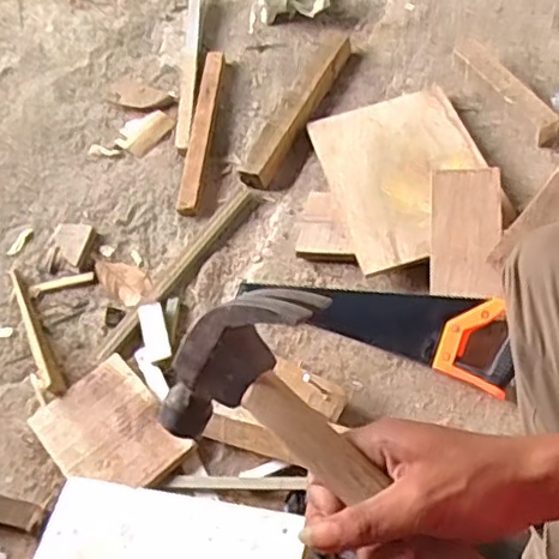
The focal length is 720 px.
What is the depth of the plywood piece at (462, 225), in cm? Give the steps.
Opposite edges: (468, 169), (465, 297)
Real size ≈ 18.0 cm
Apparent size = sqrt((468 - 465)^2 + (297 - 169)^2) = 128 px
Depth = focal length * real size / apparent size = 720 * 18.0 / 128 = 101.2 cm
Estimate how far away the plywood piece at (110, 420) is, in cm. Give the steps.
Opposite edges: (72, 385), (156, 485)
Real size ≈ 17.0 cm
Apparent size = sqrt((156 - 72)^2 + (485 - 385)^2) = 131 px
Depth = focal length * real size / apparent size = 720 * 17.0 / 131 = 93.4 cm
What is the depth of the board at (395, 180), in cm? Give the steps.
Opposite edges: (368, 105), (425, 258)
Real size ≈ 25.7 cm
Apparent size = sqrt((425 - 368)^2 + (258 - 105)^2) = 163 px
Depth = focal length * real size / apparent size = 720 * 25.7 / 163 = 113.5 cm
